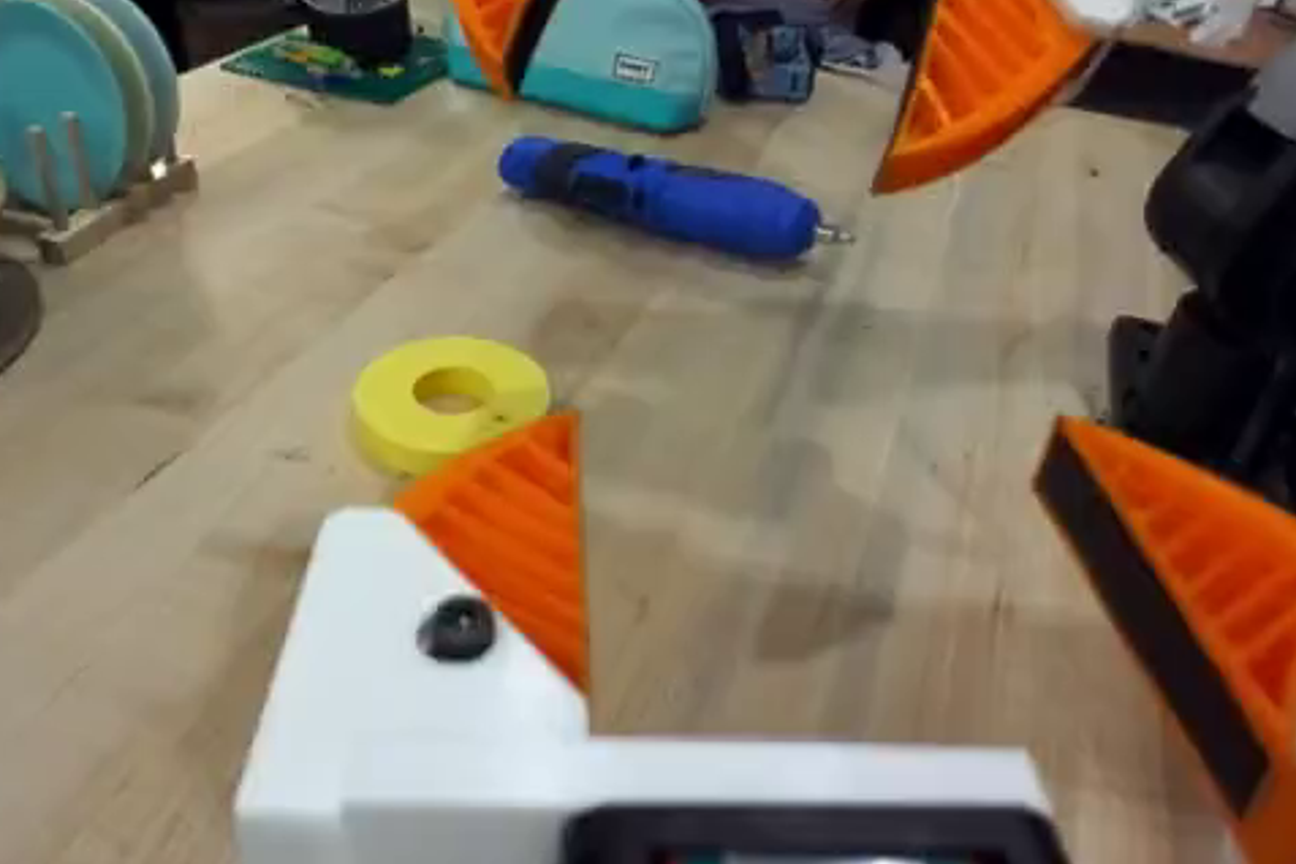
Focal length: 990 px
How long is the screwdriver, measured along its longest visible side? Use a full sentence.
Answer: The physical length of the screwdriver comes to roughly 0.227m.
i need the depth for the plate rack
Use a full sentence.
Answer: From where the picture was taken, the plate rack is about 0.561m away.
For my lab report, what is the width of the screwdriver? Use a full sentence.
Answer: The real-world width of the screwdriver is close to 0.048m.
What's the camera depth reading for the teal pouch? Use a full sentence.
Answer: From the lens, the teal pouch is about 0.750m away.
